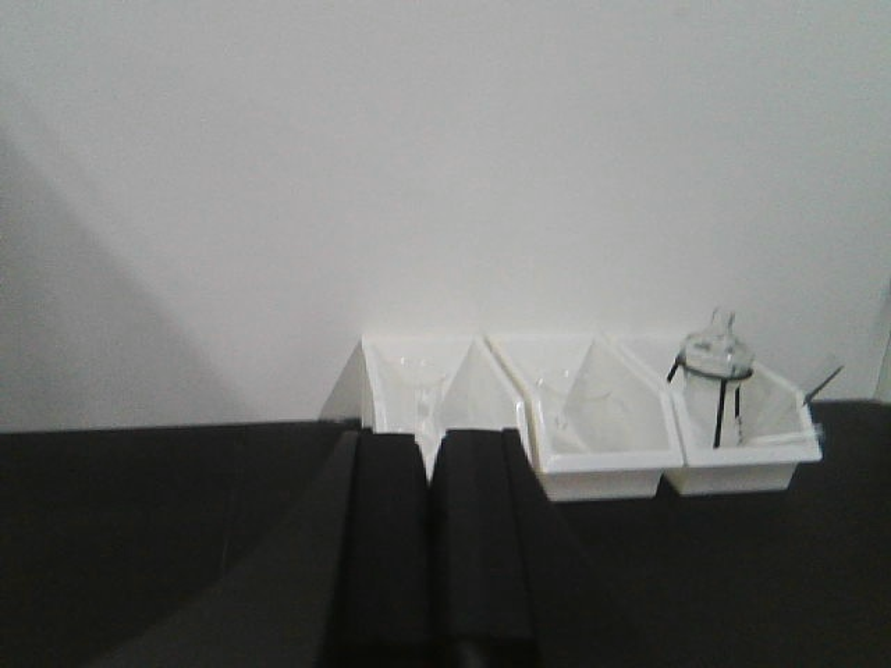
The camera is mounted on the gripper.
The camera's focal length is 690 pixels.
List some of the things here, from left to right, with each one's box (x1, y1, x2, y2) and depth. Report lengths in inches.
white plastic bin: [361, 335, 529, 476], 33.0 in
white plastic bin: [489, 333, 682, 501], 31.2 in
white plastic bin: [617, 335, 821, 495], 30.7 in

